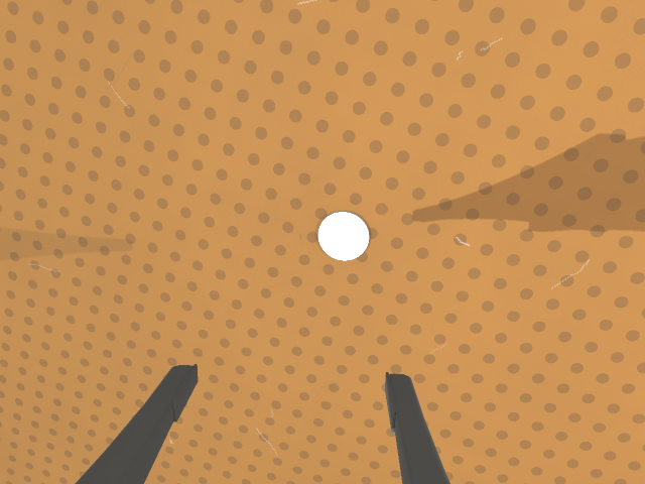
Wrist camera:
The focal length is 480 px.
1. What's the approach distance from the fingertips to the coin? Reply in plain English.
0.116 m more.
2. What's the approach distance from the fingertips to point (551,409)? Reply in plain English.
0.109 m more.
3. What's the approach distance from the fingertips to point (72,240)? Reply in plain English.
0.141 m more.
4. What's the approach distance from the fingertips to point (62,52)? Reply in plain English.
0.132 m more.
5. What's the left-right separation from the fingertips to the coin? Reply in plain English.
Probably 0.014 m right.
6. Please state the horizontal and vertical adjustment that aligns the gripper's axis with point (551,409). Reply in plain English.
Roughly 0.120 m right and 0.082 m down.
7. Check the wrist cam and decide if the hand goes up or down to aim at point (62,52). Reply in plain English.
Shift up, then it points at point (62,52).
